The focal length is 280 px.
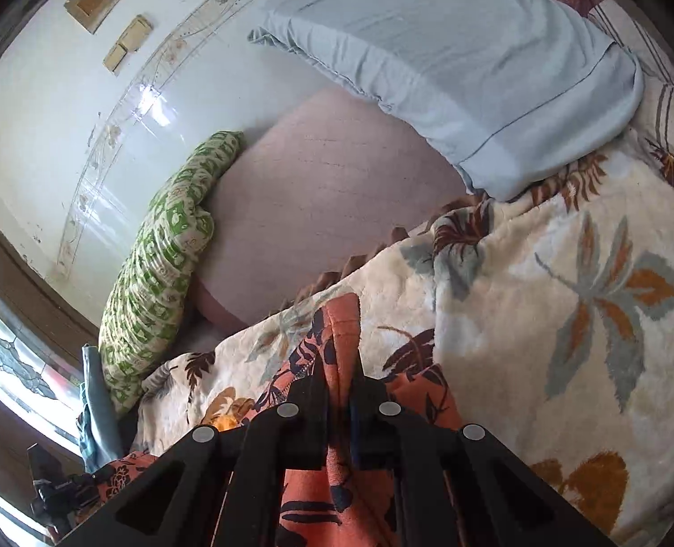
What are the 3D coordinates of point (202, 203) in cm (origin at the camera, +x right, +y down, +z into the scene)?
(-23.6, -12.4, 43.0)

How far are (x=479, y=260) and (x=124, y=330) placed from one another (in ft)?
1.929

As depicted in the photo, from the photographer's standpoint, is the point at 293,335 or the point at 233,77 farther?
the point at 233,77

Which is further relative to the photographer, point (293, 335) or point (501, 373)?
point (293, 335)

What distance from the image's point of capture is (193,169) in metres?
0.393

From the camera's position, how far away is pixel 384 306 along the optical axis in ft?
0.932

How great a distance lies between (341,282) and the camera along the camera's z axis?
34.5 cm

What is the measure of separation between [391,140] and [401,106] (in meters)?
0.081

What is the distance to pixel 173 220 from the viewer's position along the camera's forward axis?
33.8 centimetres

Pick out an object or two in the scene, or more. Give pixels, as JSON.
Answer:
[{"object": "pale blue pillow", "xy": [463, 59]}]

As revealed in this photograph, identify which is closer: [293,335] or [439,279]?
[439,279]

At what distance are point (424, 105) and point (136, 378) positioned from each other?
0.705 metres

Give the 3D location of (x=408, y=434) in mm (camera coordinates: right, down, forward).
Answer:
(21, 45, 66)

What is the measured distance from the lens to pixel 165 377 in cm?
44.8

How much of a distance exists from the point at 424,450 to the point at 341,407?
0.128 ft

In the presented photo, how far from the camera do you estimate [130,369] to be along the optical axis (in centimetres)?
43.1

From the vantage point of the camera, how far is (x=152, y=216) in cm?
36.4

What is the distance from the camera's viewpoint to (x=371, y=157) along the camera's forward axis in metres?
0.333
